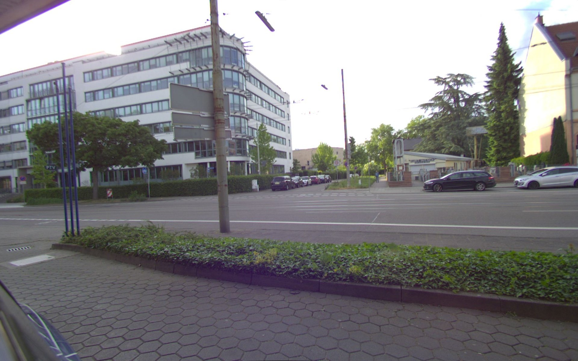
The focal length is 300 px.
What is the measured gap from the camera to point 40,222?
16.9 m

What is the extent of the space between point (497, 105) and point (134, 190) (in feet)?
154

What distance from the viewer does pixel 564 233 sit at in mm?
7501

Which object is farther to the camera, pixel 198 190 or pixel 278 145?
pixel 278 145

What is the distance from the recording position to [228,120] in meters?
9.86

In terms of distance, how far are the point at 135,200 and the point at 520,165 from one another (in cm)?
4267

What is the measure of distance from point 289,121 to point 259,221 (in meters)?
64.0

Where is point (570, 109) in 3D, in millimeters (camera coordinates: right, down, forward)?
(24957, -5962, 26267)

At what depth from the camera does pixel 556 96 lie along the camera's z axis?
92.0 ft

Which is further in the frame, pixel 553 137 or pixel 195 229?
pixel 553 137

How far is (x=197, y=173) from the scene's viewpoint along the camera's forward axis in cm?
3926

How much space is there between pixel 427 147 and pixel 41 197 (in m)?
74.5

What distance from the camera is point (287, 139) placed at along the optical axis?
72.0 meters

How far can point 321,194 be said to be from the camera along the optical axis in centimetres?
2664

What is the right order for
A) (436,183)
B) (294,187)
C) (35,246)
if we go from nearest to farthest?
(35,246)
(436,183)
(294,187)

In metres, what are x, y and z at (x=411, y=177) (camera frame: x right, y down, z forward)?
(11.84, -0.17, 28.03)

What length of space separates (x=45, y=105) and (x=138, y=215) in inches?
1915

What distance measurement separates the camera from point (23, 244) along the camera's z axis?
9.56 meters

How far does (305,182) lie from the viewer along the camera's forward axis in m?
44.1

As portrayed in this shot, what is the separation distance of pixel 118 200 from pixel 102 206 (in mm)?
4290

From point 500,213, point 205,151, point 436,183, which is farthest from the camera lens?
point 205,151

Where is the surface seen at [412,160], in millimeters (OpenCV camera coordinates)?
(18244, -2650, 42844)

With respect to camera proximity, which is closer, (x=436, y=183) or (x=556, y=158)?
(x=436, y=183)
